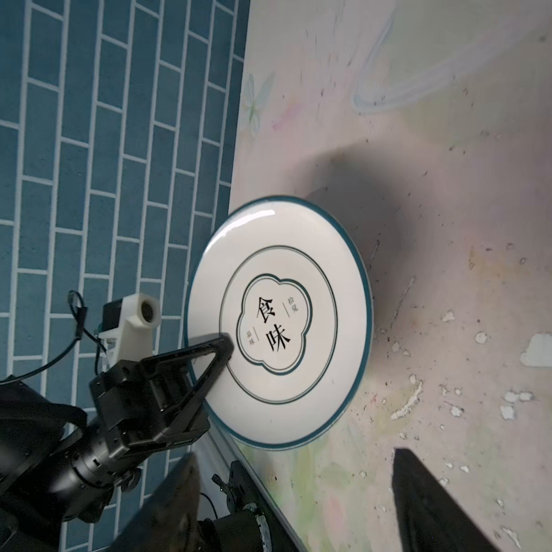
1. Q: lateral offset of the white plate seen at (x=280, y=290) from the end effector's fingertips.
0.9 cm left, approximately.
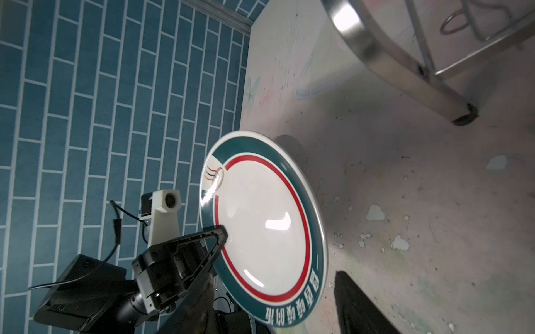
2. Q: lateral offset of the lettered plate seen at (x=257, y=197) from the end effector's fingertips.
1.5 cm left, approximately.
